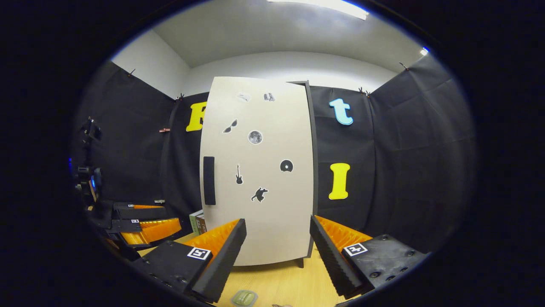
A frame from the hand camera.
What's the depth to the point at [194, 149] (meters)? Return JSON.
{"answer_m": 0.895}
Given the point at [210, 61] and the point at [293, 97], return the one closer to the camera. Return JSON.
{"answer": "point at [293, 97]"}
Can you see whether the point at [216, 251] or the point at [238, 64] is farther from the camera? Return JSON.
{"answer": "point at [238, 64]"}
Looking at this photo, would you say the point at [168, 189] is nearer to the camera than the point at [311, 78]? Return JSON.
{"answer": true}
